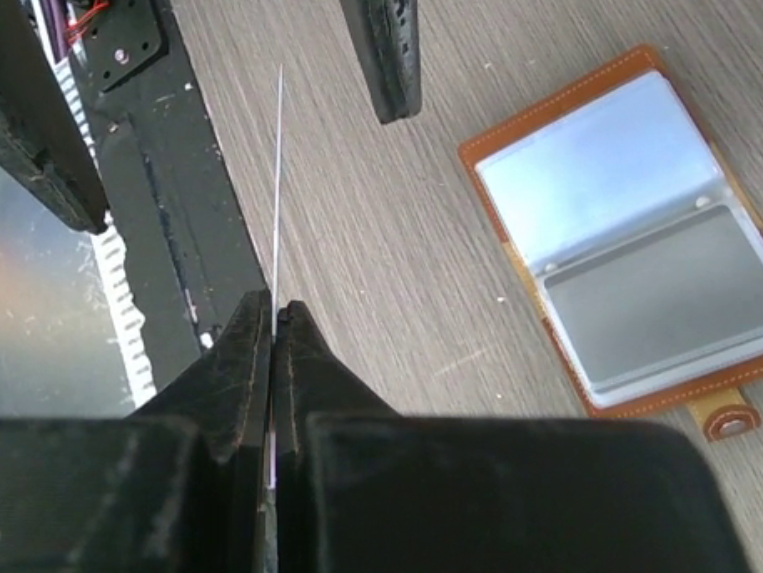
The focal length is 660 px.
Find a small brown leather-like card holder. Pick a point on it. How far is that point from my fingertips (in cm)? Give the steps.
Where the fingertips would meet: pixel (273, 309), depth ≈ 14.9 cm
Small brown leather-like card holder: pixel (672, 301), depth ≈ 29.1 cm
Ahead = object depth - fingertip depth = 29.1 - 14.9 = 14.2 cm
Right of the fingertips ≈ 17.6 cm
Down from the fingertips ≈ 1.4 cm
Distance = sqrt(ahead^2 + right^2 + down^2) = sqrt(14.2^2 + 17.6^2 + 1.4^2) = 22.7 cm
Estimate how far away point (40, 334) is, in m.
0.506
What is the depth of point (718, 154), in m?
0.291
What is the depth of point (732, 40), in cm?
29.9
